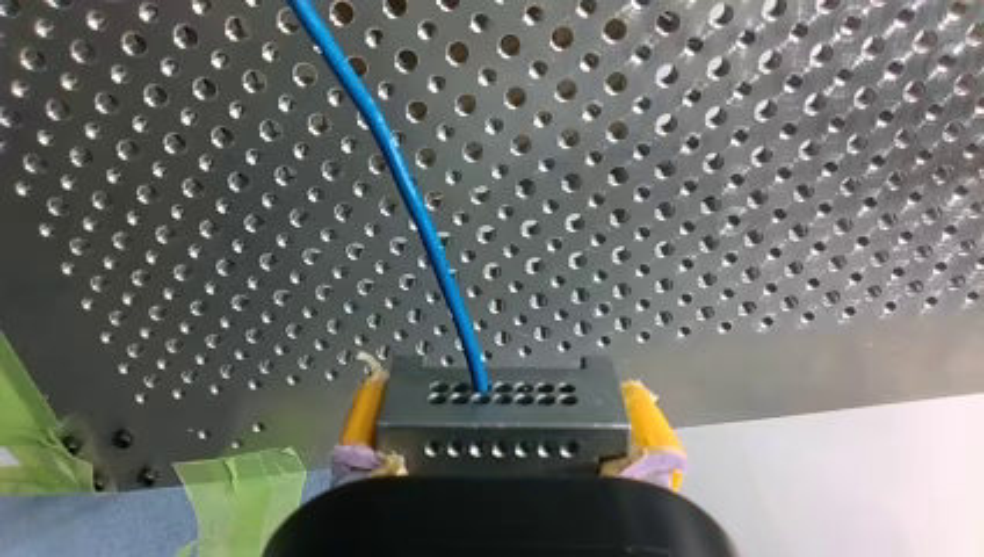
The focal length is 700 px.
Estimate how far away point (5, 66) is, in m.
0.267
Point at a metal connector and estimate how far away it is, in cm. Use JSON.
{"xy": [500, 425], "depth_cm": 11.0}
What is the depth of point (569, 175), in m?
0.303
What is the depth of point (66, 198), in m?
0.299
